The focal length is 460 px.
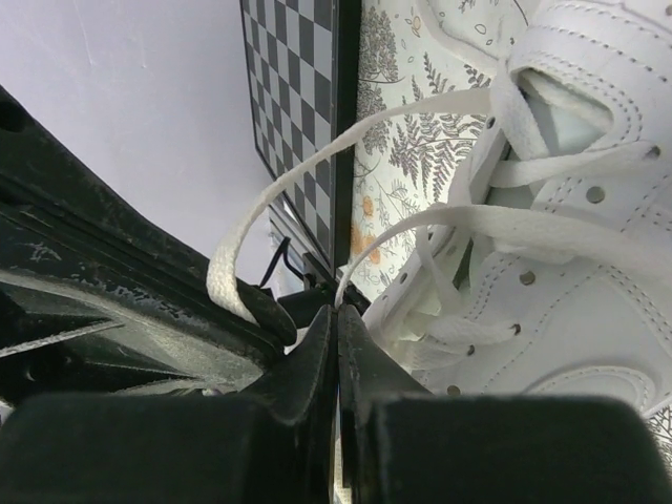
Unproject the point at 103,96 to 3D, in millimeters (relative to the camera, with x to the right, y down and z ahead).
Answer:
(-318, -213, 623)

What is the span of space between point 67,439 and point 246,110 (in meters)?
0.724

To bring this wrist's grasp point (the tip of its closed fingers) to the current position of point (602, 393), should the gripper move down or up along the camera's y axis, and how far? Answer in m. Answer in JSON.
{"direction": "down", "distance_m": 0.019}

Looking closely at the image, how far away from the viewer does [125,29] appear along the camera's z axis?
1.974ft

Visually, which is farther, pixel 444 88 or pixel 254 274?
pixel 254 274

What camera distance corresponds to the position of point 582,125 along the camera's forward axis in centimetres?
10.3

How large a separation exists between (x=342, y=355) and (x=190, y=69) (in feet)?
2.150

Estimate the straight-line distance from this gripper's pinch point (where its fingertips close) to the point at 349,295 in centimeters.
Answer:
33.7

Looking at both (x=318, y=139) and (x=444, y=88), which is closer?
(x=444, y=88)

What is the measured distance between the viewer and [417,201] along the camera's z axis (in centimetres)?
31.7

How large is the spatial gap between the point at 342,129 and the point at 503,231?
0.281 meters

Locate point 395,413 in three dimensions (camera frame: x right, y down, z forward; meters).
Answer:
(0.004, 0.012, 0.033)

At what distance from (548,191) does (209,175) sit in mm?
680

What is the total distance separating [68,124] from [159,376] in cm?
63.6

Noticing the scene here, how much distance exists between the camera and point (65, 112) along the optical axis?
24.22 inches

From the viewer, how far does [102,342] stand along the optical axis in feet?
0.374

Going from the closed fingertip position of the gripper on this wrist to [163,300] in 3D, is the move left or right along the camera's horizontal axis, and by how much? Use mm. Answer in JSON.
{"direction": "left", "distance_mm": 36}

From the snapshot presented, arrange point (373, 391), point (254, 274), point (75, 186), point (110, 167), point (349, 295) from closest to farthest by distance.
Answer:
1. point (373, 391)
2. point (75, 186)
3. point (349, 295)
4. point (110, 167)
5. point (254, 274)

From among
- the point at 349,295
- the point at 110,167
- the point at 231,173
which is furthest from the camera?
the point at 231,173

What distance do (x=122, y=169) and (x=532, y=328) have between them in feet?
2.235

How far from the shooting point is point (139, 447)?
3.2cm

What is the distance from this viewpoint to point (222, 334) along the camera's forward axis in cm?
9.3

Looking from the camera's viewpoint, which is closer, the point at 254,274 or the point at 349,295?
the point at 349,295

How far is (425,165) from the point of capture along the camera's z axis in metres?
0.295

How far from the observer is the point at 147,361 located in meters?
0.113

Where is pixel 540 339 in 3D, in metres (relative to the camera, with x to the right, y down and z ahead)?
(0.054, 0.023, 0.118)

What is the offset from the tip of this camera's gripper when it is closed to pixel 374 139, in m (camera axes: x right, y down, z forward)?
(0.029, -0.108, 0.207)
